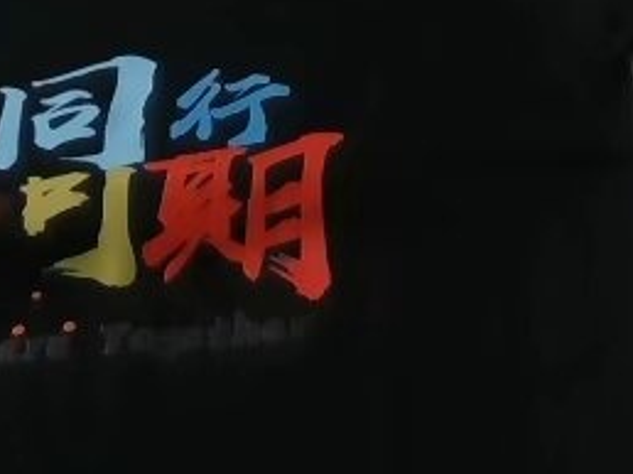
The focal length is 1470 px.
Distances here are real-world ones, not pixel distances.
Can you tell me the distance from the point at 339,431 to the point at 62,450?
0.082 m

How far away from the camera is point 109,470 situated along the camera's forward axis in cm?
44.1

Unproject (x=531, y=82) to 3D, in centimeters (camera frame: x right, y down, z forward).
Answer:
(7.7, -5.6, 52.5)

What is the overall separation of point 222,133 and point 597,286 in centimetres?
14.9

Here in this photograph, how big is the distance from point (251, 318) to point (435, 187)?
77mm

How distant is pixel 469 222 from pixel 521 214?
17mm

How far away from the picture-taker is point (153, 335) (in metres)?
0.474

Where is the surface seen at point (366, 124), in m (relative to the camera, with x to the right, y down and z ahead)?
(0.017, -0.040, 0.520)

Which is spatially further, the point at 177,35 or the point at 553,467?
the point at 177,35

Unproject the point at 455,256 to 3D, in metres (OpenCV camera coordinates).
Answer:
(0.044, 0.006, 0.475)

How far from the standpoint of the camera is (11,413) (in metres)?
0.463

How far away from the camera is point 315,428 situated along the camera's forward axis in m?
0.437

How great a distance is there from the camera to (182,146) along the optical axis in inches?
20.69

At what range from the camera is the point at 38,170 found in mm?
523

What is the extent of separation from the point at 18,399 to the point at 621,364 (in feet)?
0.602

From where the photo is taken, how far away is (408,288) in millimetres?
469

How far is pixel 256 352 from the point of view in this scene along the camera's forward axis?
46.3 cm

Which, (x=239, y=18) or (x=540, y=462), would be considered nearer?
(x=540, y=462)

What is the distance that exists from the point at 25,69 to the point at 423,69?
150mm

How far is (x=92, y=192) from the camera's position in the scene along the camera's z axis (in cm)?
50.9
